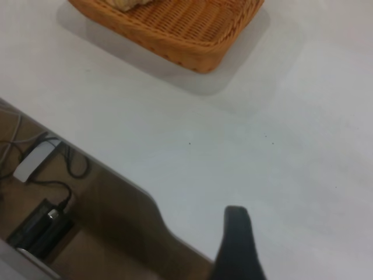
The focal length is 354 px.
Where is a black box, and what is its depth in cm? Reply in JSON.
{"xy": [41, 233], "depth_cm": 117.0}
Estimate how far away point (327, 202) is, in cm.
43.0
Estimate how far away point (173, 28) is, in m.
0.535
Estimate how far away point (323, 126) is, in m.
0.478
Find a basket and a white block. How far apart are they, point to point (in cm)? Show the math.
Basket: at (186, 46), depth ≈ 42.2 cm
White block: at (32, 160), depth ≈ 132.0 cm
Gap in the image plane ≈ 59.0 cm
Depth gap = 132.0 - 42.2 = 89.8 cm
Total distance = sqrt(gap in the image plane^2 + depth gap^2) = sqrt(59.0^2 + 89.8^2) = 107.4 cm
